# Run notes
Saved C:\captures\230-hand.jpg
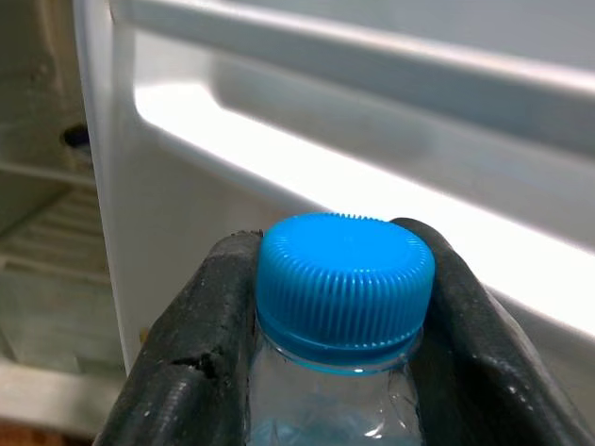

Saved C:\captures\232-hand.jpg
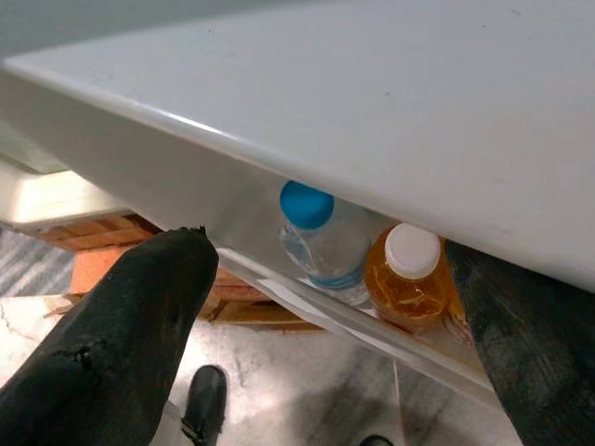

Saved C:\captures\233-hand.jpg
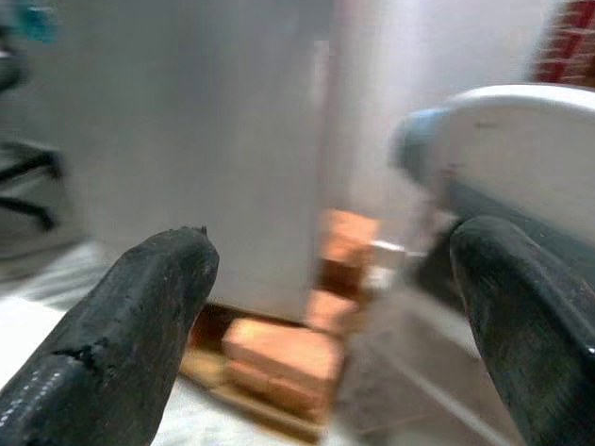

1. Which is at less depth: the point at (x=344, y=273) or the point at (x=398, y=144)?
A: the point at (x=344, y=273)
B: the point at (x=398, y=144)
B
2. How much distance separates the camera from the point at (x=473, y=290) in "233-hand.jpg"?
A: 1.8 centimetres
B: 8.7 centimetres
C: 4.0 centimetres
B
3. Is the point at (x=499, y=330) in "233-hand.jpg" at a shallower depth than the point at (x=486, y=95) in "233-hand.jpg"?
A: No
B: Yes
B
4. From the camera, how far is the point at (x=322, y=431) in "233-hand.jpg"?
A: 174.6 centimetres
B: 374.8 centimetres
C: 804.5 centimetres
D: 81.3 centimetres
D
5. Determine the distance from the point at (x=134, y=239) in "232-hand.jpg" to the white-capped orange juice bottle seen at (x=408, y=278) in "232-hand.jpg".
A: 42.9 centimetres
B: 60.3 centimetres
B
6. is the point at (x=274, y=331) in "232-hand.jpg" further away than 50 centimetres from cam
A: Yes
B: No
A
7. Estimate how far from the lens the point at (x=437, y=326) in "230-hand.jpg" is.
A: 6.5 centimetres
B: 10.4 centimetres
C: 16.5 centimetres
A
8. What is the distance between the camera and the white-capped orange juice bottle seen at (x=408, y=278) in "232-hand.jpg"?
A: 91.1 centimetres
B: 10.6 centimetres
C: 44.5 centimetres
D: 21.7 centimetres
D
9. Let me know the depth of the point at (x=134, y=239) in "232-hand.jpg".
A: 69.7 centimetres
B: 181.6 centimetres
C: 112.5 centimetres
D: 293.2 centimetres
A
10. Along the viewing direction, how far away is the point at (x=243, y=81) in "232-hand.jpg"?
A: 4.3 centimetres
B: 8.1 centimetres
B
